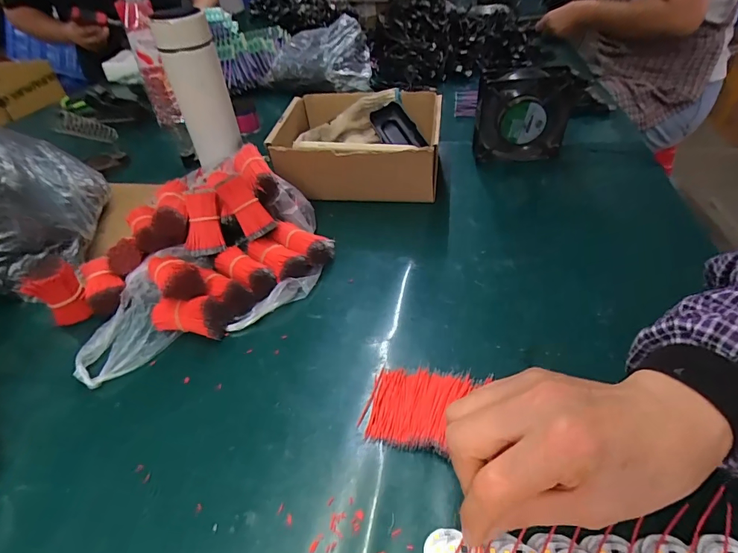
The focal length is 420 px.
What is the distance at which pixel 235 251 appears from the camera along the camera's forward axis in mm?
461

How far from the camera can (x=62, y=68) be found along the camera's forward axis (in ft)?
6.705

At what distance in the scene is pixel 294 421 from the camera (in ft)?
1.123

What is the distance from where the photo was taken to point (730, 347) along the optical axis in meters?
0.236

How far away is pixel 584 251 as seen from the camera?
0.464 m

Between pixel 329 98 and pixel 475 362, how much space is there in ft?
1.527

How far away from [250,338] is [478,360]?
217 millimetres

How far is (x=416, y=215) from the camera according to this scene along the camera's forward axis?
1.794 ft

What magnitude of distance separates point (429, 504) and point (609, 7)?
1087 millimetres

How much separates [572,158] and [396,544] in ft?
1.772

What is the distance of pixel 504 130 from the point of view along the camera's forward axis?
1.932 feet

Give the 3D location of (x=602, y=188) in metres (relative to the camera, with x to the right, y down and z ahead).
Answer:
(0.305, -0.114, 0.547)

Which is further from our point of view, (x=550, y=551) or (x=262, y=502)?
(x=262, y=502)

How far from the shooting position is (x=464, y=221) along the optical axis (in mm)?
522

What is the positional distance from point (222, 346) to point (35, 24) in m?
1.349

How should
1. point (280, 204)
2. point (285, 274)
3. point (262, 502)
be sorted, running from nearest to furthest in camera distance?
point (262, 502)
point (285, 274)
point (280, 204)

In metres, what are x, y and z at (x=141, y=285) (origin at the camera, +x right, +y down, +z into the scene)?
(-0.237, 0.010, 0.436)

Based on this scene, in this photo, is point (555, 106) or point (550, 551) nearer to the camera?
point (550, 551)

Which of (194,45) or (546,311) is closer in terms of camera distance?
(546,311)

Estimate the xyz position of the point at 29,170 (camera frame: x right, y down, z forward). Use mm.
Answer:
(-384, -120, 474)

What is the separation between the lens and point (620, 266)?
44.8 cm

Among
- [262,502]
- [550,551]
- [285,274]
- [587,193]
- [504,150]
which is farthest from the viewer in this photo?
[504,150]

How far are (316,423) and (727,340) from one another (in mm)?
278
